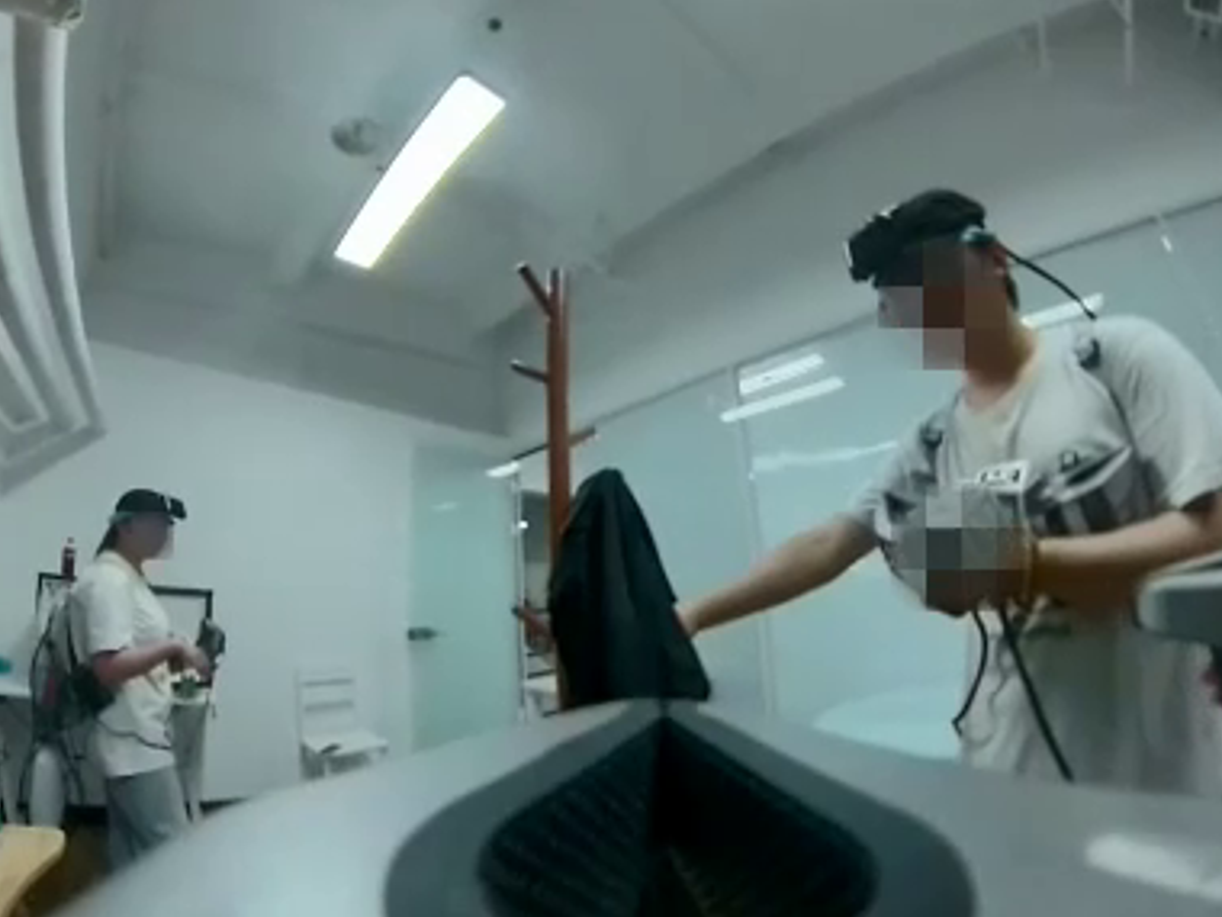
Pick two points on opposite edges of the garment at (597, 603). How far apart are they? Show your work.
Physical size ≈ 16.2 cm
Edges: (549, 620), (668, 580)
Apparent size = √((668 − 549)² + (620 − 580)²) = 126 px
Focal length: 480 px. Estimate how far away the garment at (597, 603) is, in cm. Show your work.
Depth = focal length × physical size ÷ apparent size = 480 × 16.2 ÷ 126 = 61.7 cm
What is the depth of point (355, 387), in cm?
303.6
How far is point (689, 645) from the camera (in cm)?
62.0
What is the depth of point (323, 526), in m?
2.714
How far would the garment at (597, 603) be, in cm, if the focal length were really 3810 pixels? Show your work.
Depth = focal length × physical size ÷ apparent size = 3810 × 16.2 ÷ 126 = 489.9 cm
